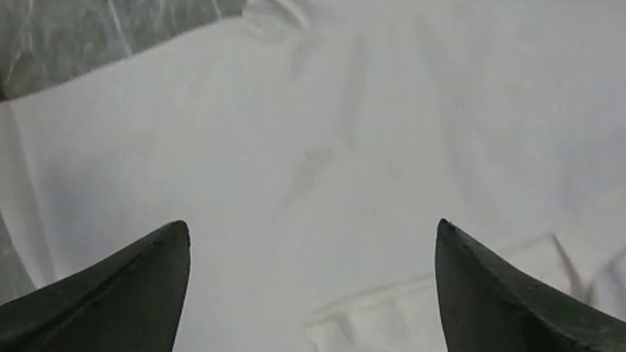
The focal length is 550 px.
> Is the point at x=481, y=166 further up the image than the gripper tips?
yes
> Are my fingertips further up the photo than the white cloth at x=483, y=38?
no
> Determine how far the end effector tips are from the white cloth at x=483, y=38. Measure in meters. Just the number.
0.186
